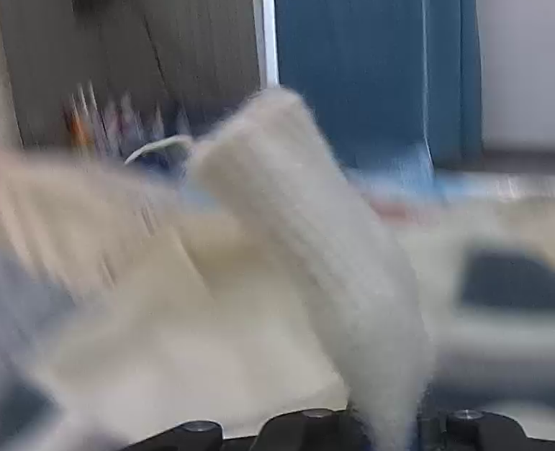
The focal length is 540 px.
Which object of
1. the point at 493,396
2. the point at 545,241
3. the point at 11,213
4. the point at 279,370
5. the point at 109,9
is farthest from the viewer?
the point at 109,9

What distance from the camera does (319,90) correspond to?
129.2 centimetres

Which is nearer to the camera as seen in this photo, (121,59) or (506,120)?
(121,59)

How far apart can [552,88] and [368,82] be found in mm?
1196

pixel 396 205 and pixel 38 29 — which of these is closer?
pixel 396 205

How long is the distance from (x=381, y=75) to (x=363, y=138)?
15.9 centimetres

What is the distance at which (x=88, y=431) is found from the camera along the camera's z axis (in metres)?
0.34

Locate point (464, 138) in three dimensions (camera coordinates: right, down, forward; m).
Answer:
(0.732, -0.356, 2.049)

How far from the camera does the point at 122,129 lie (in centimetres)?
130.2

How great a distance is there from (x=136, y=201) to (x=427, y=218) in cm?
35.7

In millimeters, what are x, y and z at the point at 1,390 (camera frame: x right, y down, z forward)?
(-261, 141, 436)

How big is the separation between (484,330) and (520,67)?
1.95 m

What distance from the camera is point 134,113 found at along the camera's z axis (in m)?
1.34

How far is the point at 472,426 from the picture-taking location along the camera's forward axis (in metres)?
0.10

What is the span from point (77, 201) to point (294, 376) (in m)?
0.38

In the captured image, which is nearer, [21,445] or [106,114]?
[21,445]

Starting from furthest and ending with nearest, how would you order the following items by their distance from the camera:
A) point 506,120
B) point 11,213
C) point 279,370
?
point 506,120 > point 11,213 > point 279,370

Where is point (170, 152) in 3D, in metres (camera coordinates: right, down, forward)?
(-0.233, -0.157, 1.145)

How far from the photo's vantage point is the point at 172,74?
133.6 cm

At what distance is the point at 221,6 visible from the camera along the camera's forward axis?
48.90 inches

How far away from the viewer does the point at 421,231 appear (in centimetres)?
50.4

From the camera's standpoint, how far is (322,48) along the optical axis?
1255 mm

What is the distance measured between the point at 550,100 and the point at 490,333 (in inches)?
78.76
